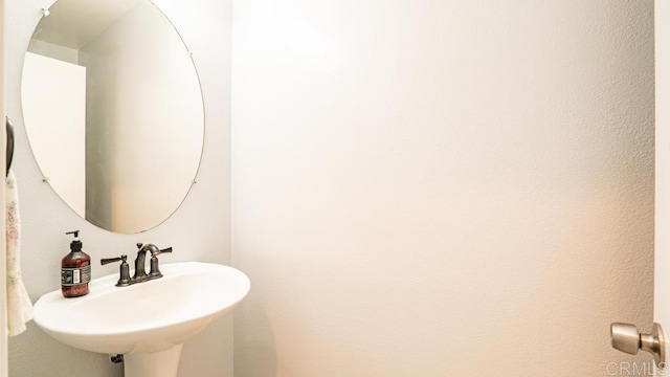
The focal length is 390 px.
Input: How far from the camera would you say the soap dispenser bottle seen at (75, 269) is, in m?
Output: roughly 1.127 m
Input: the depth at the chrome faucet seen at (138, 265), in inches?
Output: roughly 51.6 in
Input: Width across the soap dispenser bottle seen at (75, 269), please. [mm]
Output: roughly 86 mm
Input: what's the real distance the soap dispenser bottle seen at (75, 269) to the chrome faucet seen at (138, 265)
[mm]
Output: roughly 206 mm
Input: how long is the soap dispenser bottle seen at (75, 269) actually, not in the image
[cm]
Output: roughly 19.3 cm
